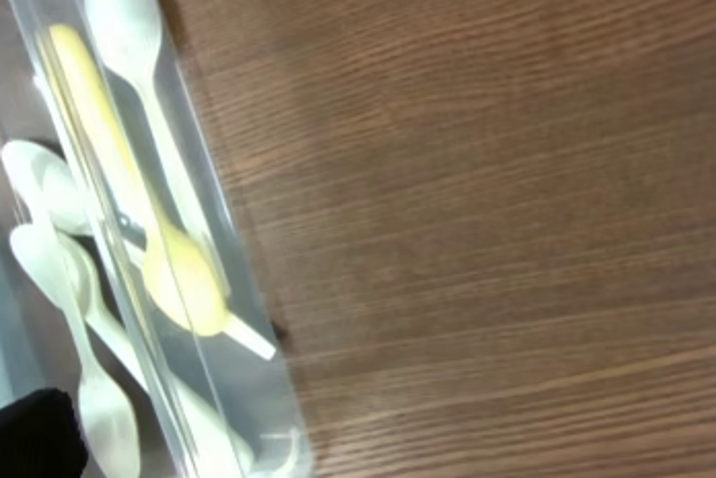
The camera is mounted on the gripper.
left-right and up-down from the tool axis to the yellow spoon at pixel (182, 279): left: 9.9 cm and down: 9.3 cm
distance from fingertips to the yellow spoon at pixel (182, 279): 22.6 cm
